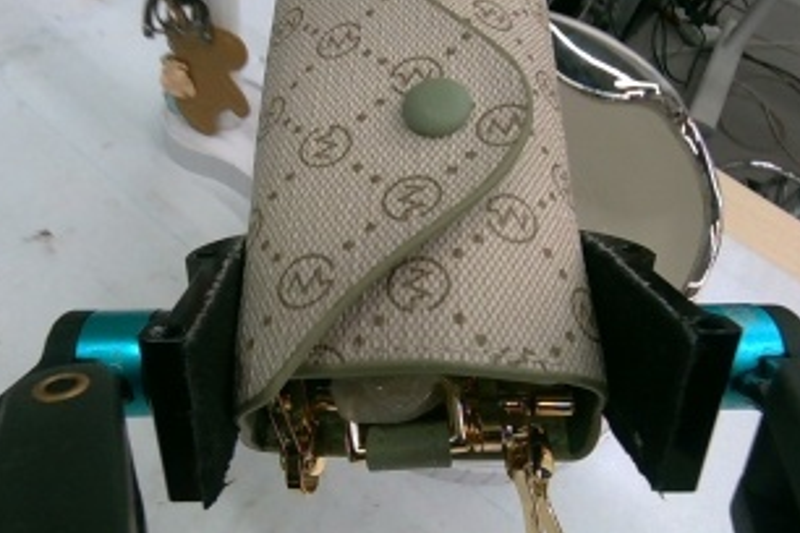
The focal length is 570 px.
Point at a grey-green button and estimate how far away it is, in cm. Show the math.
Pixel: (437, 111)
Opposite edges: (413, 130), (459, 84)
Apparent span = sqrt((459 - 413)**2 + (130 - 84)**2) = 65 px
Physical span ~ 1.1 cm
Depth = focal length * physical span / apparent span = 570 * 1.1 / 65 = 9.6 cm
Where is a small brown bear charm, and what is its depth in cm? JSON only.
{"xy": [202, 84], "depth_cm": 24.4}
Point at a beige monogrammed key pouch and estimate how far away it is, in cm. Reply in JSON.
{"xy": [416, 215], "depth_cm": 8.9}
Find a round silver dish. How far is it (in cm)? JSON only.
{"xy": [623, 137], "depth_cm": 17.2}
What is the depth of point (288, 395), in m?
0.093
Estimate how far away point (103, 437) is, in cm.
6.3
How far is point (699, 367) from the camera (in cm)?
7.6
